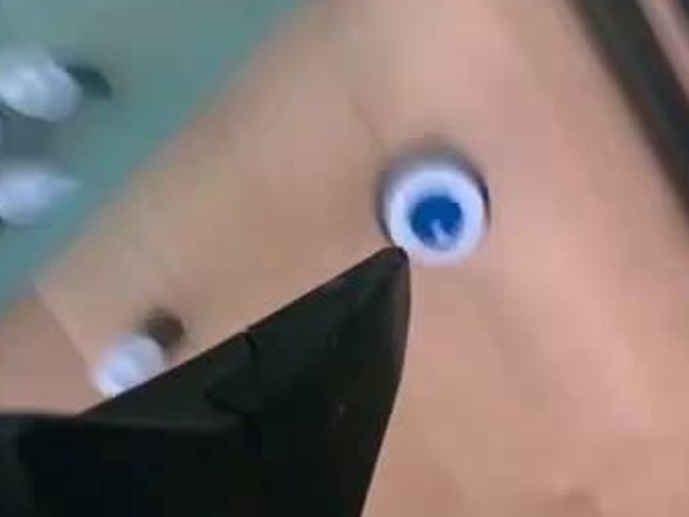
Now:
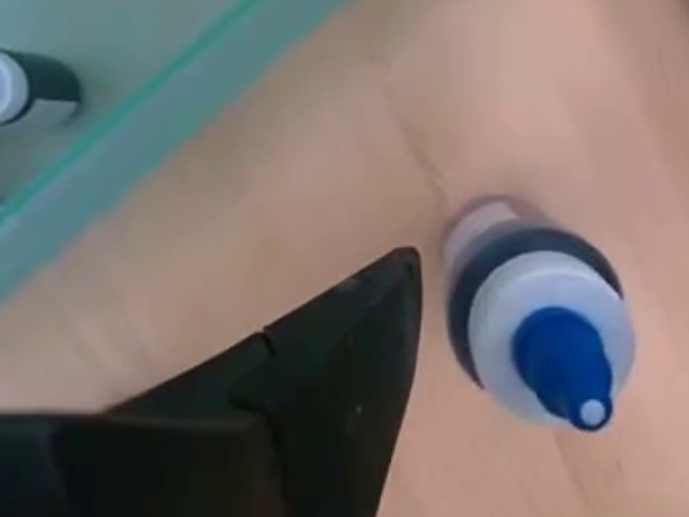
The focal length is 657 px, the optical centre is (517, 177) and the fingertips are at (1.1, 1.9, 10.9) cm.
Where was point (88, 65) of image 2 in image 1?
[110, 66]
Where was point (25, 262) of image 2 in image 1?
[85, 213]
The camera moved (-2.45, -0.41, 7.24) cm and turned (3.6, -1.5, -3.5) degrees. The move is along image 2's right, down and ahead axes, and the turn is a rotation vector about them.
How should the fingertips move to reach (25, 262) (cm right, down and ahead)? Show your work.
Match in image 1: (85, 213)
Lens distortion: small
Without the rotation = (85, 213) rotated by (-3.6, 1.5, 3.5) degrees = (105, 228)
Disparity in x = 105 − 25 = 80 px
Pixels from centre = 105 − 517 = -412 px
Depth = (focal length × move right − pixels from centre × move ahead) ÷ disparity = (657 × (-2.45) − (-412) × 7.24) ÷ 80 = (-1609.65 − (-2982.88)) ÷ 80 = 1373.23 ÷ 80 = 17.2 cm
Right of the camera ≈ -13.1 cm
Down from the camera ≈ 2.3 cm
Offset = (right, down, depth) − fingertips = (-13.1, 2.3, 17.2) − (1.1, 1.9, 10.9) = (-14.2, 0.4, 6.3) cm
Between the fingers? no
